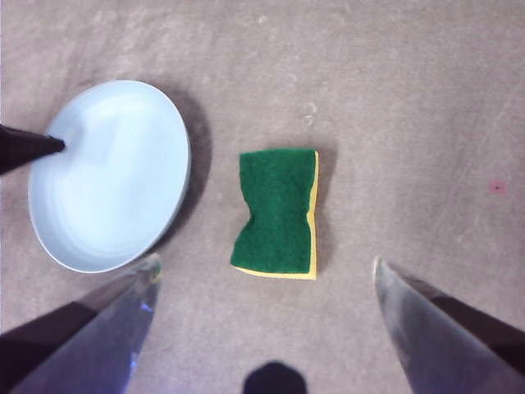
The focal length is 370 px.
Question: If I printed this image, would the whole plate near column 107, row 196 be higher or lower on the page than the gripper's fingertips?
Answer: higher

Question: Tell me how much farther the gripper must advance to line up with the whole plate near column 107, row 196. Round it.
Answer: approx. 26 centimeters

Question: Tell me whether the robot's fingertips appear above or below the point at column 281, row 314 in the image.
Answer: above

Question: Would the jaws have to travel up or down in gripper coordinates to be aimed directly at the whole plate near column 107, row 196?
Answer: down

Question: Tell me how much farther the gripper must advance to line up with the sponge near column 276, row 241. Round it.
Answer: approx. 14 centimeters

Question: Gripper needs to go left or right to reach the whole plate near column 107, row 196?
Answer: left

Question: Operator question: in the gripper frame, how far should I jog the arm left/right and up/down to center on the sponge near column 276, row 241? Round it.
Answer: right by 1 centimeter; down by 6 centimeters

